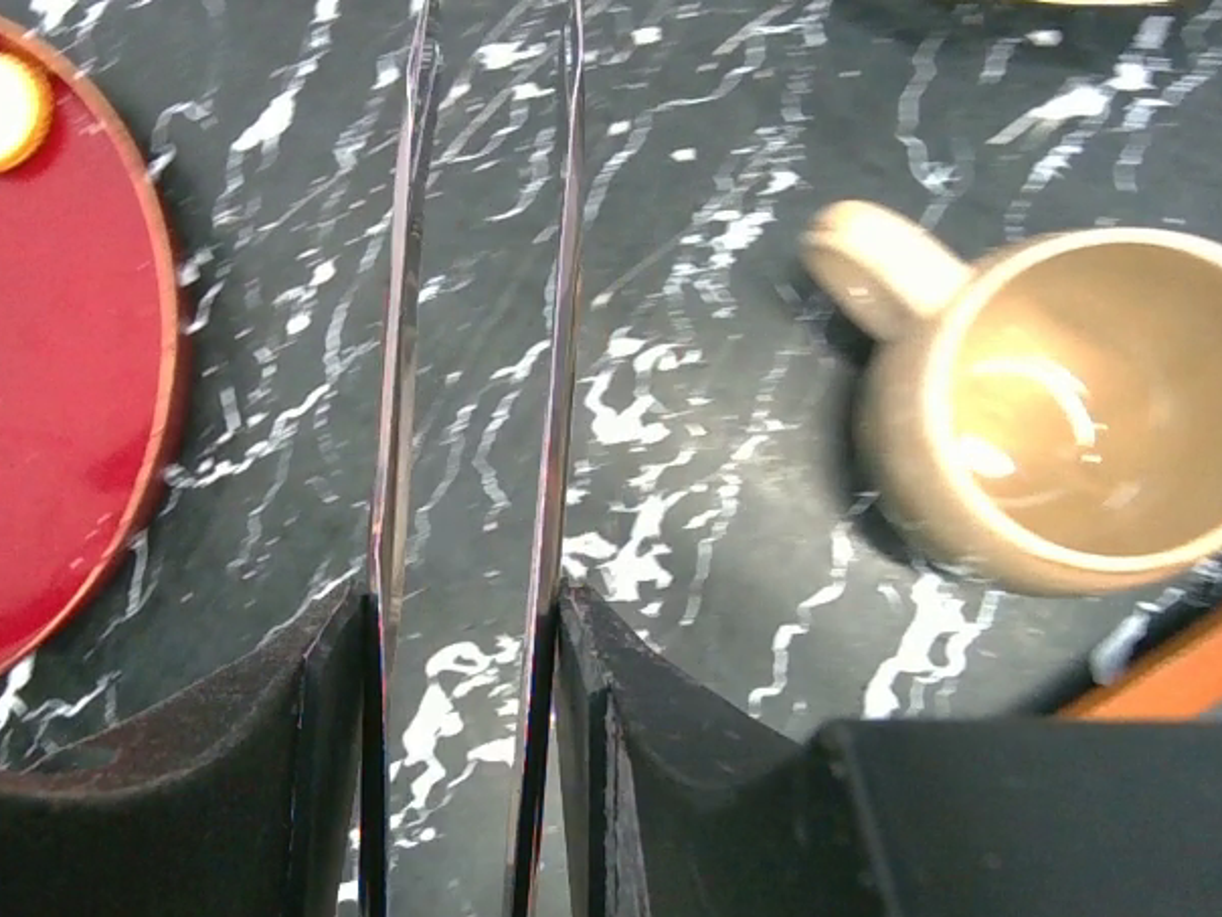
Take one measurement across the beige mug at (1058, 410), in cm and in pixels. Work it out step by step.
Physical size ≈ 9.2 cm
Edge pixels: (1041, 593), (1075, 230)
Apparent size = √((1075 - 1041)² + (593 - 230)²) = 365 px
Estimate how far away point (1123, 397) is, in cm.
25.5
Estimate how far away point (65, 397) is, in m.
0.370
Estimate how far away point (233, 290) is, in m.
0.359
